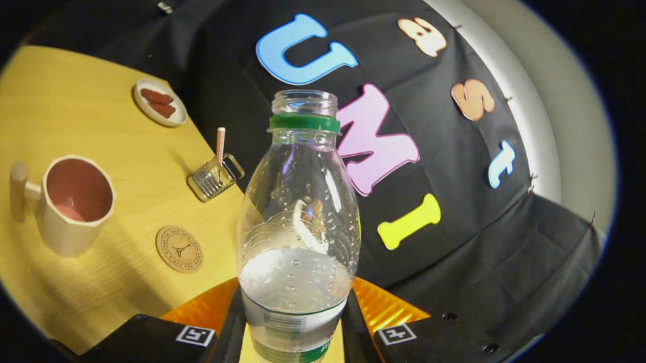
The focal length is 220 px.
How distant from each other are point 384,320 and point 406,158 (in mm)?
737

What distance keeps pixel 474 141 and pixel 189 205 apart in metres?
1.028

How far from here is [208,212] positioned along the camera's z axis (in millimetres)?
421

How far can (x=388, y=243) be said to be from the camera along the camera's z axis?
0.807m

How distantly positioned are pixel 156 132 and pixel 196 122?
251 mm

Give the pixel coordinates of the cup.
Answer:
(75, 202)

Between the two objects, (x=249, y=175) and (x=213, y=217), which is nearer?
(x=213, y=217)

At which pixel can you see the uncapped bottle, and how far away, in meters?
(298, 231), 0.086 meters

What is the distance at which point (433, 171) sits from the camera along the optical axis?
0.770 m

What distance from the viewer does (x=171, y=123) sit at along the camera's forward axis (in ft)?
1.640

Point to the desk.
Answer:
(82,103)

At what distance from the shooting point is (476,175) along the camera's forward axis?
0.798 metres

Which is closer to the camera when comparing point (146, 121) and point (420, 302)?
point (146, 121)

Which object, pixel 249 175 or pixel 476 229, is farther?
pixel 476 229

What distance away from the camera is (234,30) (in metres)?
0.605

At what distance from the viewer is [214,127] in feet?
2.228

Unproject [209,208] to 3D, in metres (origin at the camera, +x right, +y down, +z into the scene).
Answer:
(-0.246, 0.068, 0.432)

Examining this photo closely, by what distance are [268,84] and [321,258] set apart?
726mm

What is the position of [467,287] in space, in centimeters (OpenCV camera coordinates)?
(68.5, 53.9, 74.1)

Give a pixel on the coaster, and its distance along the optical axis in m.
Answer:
(180, 249), 0.281 m

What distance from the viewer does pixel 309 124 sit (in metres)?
0.089
